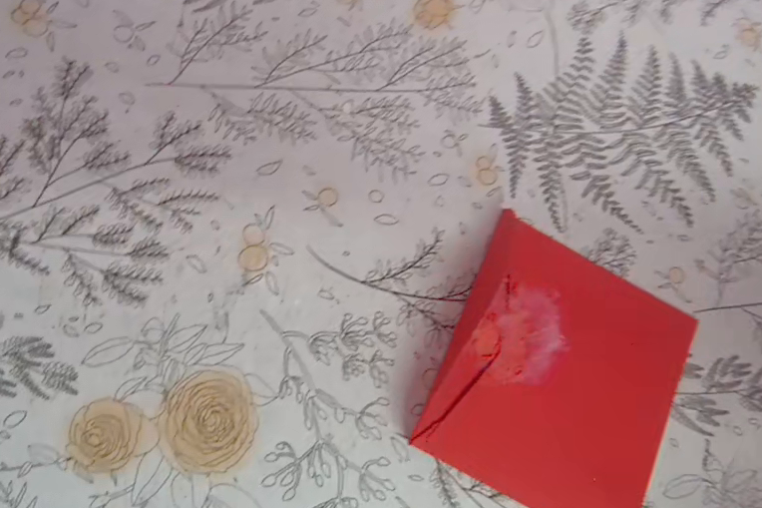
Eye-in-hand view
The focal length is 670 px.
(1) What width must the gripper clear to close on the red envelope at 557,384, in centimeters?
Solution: 10.5 centimeters
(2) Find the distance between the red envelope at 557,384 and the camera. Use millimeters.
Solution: 289 millimeters
